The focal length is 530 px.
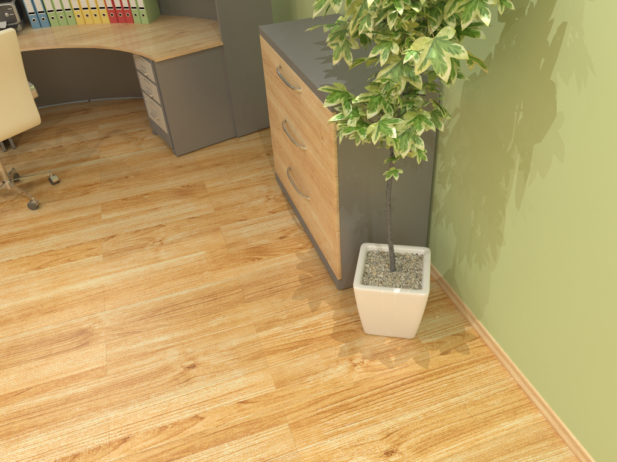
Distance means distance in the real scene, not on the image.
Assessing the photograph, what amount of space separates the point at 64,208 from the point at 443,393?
253cm

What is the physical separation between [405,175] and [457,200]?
0.80ft

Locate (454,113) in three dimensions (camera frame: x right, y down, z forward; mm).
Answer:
(575, -462, 2104)

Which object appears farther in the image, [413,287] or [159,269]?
[159,269]

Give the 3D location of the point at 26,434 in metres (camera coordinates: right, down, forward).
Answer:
(-1.09, 0.79, 2.06)

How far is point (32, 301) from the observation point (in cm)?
267

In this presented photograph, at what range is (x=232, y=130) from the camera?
393 cm

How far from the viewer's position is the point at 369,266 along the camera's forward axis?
2.28 m

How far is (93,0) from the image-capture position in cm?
400

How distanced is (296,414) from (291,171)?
4.51 ft

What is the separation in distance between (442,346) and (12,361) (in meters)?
1.89

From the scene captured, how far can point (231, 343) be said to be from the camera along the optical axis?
2365 mm

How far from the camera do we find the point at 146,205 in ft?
10.9

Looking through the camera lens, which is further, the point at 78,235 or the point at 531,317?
the point at 78,235

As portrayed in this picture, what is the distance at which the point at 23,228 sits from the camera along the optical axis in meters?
3.19

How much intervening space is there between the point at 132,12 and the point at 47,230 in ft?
6.07

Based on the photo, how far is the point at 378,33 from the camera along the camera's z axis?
148 centimetres

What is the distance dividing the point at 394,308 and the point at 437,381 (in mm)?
330

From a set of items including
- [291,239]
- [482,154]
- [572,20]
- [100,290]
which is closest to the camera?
[572,20]

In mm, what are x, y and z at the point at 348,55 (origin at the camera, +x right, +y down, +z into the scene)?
(132, -580, 1765)

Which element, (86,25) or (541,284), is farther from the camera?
(86,25)

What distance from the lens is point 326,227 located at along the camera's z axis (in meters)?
2.52

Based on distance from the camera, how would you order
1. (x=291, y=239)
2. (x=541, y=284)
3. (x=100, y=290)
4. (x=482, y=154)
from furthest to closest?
(x=291, y=239) > (x=100, y=290) > (x=482, y=154) > (x=541, y=284)
